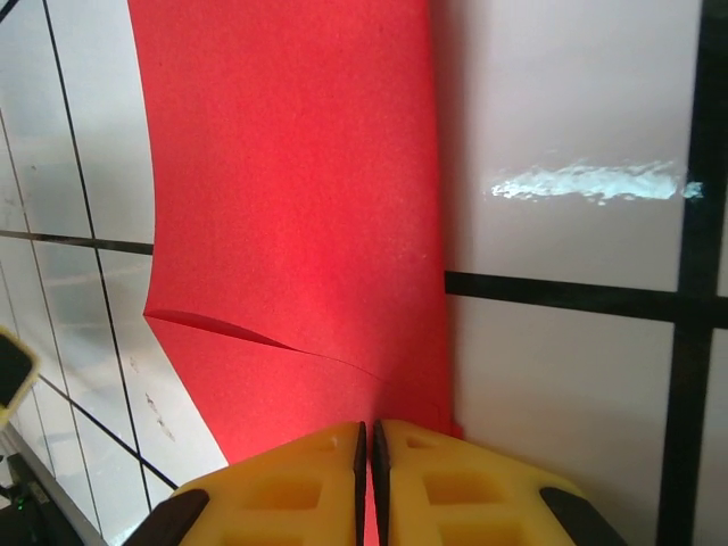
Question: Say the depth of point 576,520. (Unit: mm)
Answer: Roughly 55 mm

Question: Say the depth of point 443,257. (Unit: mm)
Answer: Roughly 76 mm

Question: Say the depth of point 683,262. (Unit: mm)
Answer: Roughly 54 mm

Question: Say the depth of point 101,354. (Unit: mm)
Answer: Roughly 209 mm

